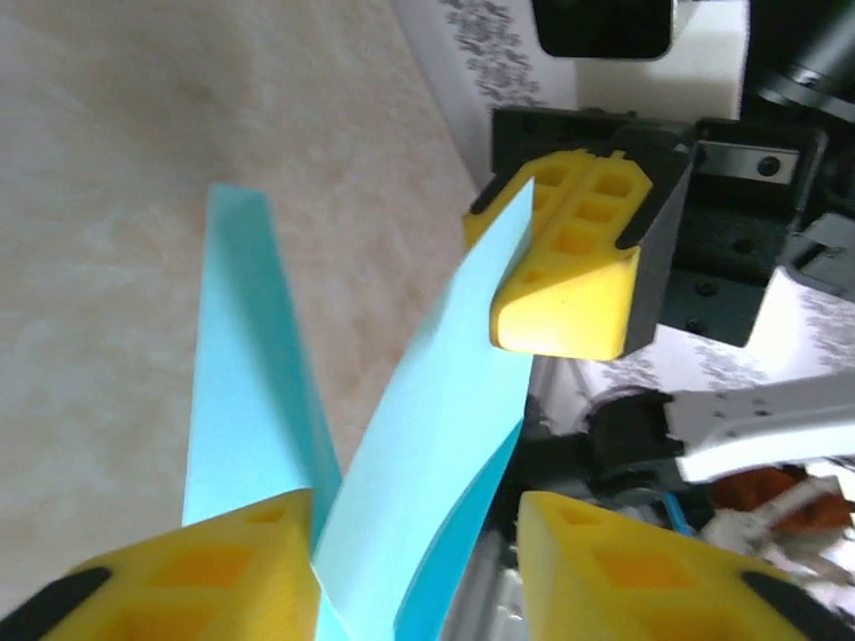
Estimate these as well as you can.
Relative to the gripper, how far over to the left or right is the paper at column 449, row 407? Reply in plain English.
Answer:
Relative to the jaws, the side-to-side position of the paper at column 449, row 407 is 6 mm right.
Distance the end effector must still advance to draw level with the paper at column 449, row 407? Reply in plain English.
Answer:
Only counting the approach direction, the paper at column 449, row 407 is forward of the fingertip plane by 33 mm.
